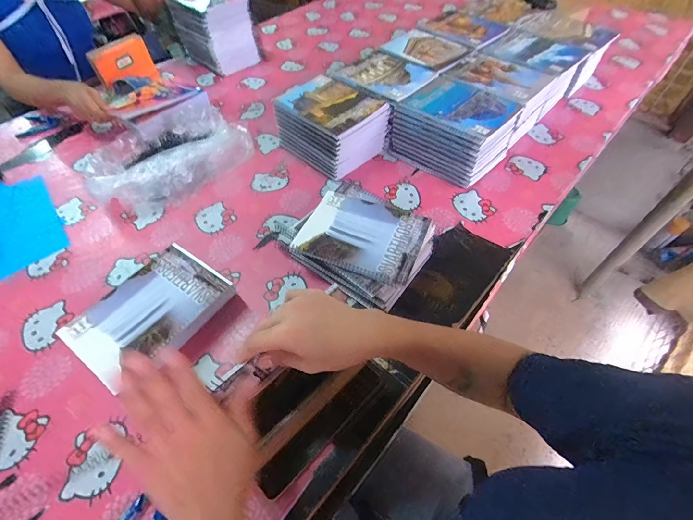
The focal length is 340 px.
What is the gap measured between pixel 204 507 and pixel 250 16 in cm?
119.9

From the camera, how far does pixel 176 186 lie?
0.701 metres

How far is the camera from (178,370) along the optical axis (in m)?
0.293

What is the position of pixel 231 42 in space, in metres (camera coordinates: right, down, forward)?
(-0.351, -0.662, 1.024)

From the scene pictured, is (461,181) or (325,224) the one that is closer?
(325,224)

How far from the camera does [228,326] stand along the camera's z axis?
0.536m

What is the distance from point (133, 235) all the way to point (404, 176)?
572 mm

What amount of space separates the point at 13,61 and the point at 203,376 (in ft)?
3.496

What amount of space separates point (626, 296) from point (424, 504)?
1491 mm

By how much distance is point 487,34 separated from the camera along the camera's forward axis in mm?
883

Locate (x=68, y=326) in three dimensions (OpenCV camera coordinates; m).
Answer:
(-0.397, 0.095, 0.480)

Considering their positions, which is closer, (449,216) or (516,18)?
(449,216)

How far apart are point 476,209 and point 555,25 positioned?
2.140ft

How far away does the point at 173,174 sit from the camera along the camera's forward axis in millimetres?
693

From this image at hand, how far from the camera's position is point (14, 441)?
0.444 meters

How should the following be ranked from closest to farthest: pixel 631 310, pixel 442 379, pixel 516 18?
pixel 442 379, pixel 516 18, pixel 631 310

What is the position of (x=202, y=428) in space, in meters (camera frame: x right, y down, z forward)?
(-0.126, 0.147, 0.293)

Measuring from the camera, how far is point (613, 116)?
88.6 centimetres

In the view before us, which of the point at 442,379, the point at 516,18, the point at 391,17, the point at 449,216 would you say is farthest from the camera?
the point at 391,17

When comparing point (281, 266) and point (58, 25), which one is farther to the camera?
point (58, 25)

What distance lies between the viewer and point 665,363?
49.03 inches

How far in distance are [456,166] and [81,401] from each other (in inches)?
29.48

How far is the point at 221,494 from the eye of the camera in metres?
0.293
